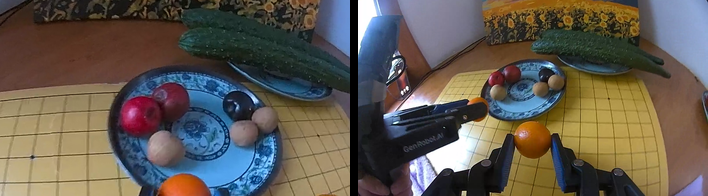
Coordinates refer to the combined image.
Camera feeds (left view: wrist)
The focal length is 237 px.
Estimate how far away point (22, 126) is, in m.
0.172
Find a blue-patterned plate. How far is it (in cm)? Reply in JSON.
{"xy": [254, 174], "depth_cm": 18.2}
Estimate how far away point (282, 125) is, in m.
0.233
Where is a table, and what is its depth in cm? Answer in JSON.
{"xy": [57, 55], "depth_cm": 24.5}
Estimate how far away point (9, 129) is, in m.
0.168
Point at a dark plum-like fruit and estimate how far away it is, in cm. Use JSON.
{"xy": [238, 105], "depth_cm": 20.0}
